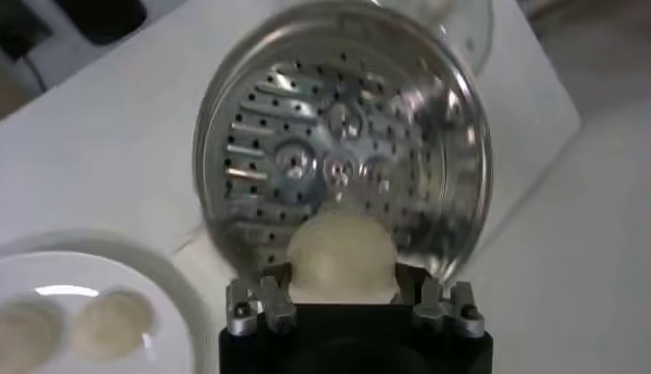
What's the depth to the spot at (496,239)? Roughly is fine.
0.62 metres
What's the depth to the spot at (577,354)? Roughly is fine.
0.59 metres
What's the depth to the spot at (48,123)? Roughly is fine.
0.42 metres
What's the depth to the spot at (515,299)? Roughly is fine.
0.56 metres
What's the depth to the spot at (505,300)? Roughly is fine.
0.56 metres
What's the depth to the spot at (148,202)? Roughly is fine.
0.45 metres
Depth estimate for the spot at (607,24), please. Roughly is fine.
1.06 metres
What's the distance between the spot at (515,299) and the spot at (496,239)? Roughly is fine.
0.11 metres
